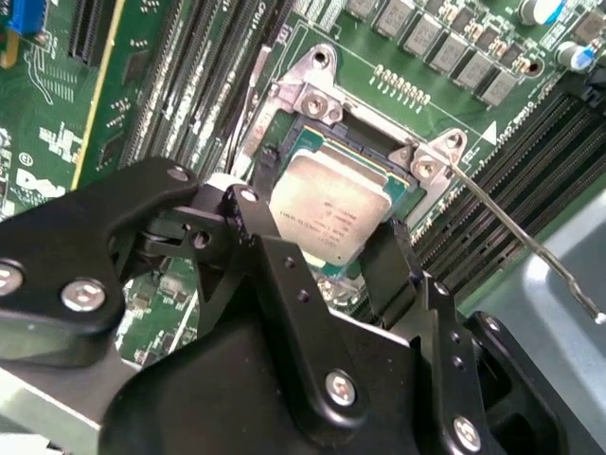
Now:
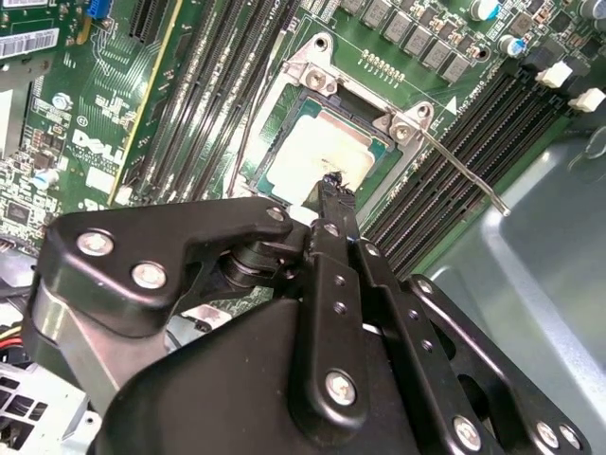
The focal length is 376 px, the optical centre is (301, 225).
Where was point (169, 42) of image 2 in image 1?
[111, 65]
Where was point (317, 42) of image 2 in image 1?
[316, 56]
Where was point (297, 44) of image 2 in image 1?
[290, 59]
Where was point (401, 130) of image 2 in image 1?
[426, 166]
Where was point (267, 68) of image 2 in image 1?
[250, 91]
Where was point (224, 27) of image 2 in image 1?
[193, 39]
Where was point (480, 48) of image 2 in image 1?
[531, 60]
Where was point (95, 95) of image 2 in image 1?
[38, 128]
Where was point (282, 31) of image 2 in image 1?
[268, 44]
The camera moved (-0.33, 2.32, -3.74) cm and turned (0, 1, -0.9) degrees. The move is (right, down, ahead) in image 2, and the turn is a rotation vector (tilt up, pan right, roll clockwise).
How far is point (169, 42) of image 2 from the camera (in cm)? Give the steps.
Match in image 1: (111, 65)
Lens distortion: small
Without the rotation = (111, 65) rotated by (0, -1, 0.9) degrees = (105, 61)
Shift in x = 105 - 169 = -64 px
Pixels from centre = 105 - 301 = -196 px
Depth = (focal length × move right - pixels from centre × move ahead) / shift = (376 × (-0.33) - (-196) × (-3.74)) / (-64) = (-124.08 - 733.04) / (-64) = -857.12 / (-64) = 13.4 cm
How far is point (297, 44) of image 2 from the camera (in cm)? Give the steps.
Match in image 1: (290, 59)
Lens distortion: small
Without the rotation = (290, 59) rotated by (0, -1, 0.9) degrees = (286, 59)
Shift in y = 59 - 44 = 15 px
Pixels from centre = 59 - 225 = -166 px
Depth = (focal length × move down - pixels from centre × move ahead) / shift = (376 × 2.32 - (-166) × (-3.74)) / 15 = (872.32 - 620.84) / 15 = 251.48 / 15 = 16.8 cm
